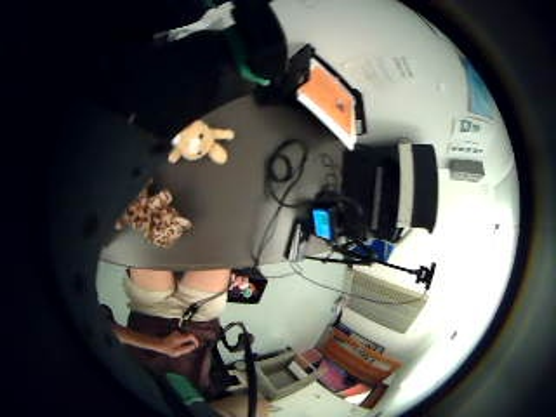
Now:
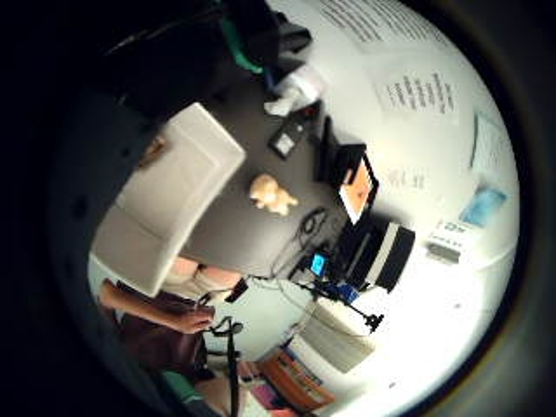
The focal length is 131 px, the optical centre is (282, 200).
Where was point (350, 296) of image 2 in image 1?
[384, 252]
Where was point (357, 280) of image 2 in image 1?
[387, 230]
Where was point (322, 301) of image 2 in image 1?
[357, 267]
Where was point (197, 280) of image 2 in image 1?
[178, 293]
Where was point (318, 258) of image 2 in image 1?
[319, 213]
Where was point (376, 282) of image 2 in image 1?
[410, 223]
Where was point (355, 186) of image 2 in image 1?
[325, 95]
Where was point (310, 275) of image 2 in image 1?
[319, 242]
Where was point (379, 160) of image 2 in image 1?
[341, 57]
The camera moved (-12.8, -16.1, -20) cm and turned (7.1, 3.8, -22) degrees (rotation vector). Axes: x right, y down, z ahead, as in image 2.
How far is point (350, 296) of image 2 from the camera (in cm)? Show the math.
Match in image 1: (384, 252)
Lens distortion: too large to triangulate
Depth ~ 166.0 cm
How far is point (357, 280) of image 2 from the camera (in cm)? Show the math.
Match in image 1: (387, 230)
Lens distortion: too large to triangulate
Depth ~ 91.7 cm
